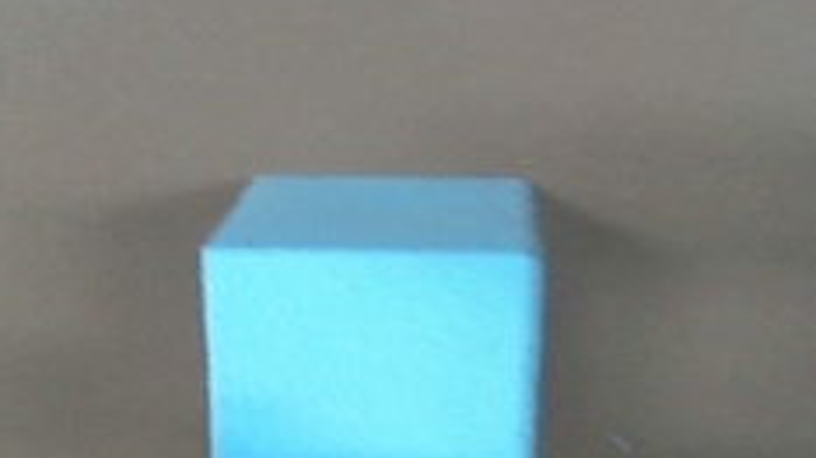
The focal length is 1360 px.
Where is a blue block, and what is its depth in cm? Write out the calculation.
Position in the image: (372, 302)
Opposite edges: (212, 370), (538, 376)
Span in the image = √((538 - 212)² + (376 - 370)²) = 326 px
Real span ≈ 5.6 cm
Distance from the camera = focal length · real span / span in the image = 1360 · 5.6 / 326 = 23.4 cm
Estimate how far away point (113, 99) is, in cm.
30.1
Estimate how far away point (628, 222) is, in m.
0.294
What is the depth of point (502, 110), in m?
0.293
